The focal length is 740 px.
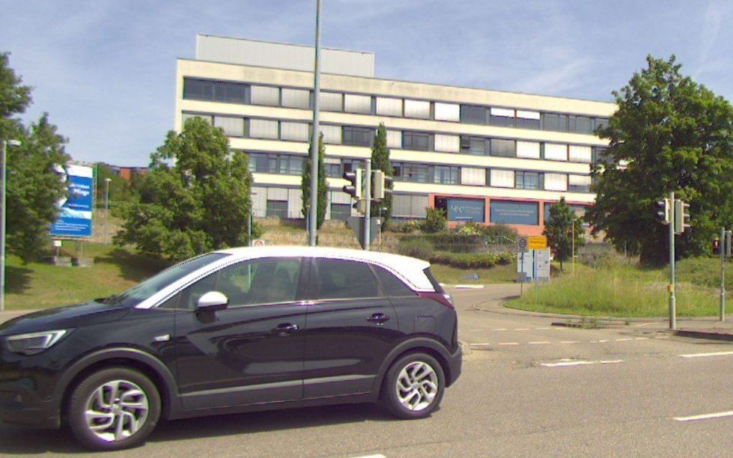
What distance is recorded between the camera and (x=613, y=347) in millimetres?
12292

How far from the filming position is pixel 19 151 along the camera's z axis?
36.8m

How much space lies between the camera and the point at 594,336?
49.3 ft

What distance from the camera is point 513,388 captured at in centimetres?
832

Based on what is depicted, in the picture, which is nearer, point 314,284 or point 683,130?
point 314,284

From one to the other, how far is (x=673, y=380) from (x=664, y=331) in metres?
7.84

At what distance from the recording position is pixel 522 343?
43.3 feet

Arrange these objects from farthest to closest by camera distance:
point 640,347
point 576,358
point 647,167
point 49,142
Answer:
point 647,167 > point 49,142 > point 640,347 > point 576,358

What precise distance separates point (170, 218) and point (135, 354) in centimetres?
4531

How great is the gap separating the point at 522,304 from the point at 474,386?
27.4m

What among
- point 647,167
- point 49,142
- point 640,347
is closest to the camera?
point 640,347

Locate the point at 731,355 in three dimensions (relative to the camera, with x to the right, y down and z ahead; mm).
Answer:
(5844, 1937, 11092)

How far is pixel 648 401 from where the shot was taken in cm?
733

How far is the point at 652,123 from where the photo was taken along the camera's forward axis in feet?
134

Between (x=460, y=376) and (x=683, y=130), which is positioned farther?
(x=683, y=130)

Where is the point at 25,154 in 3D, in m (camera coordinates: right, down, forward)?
(-15.27, -3.21, 35.97)

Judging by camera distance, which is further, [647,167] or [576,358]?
[647,167]

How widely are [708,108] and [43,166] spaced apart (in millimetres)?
34877

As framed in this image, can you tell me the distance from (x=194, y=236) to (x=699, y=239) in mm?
29561

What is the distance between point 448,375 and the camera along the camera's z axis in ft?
23.2

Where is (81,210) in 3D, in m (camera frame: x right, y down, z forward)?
(-16.94, -1.01, 47.18)

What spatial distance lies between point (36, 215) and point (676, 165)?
3537cm

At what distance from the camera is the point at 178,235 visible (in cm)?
4548
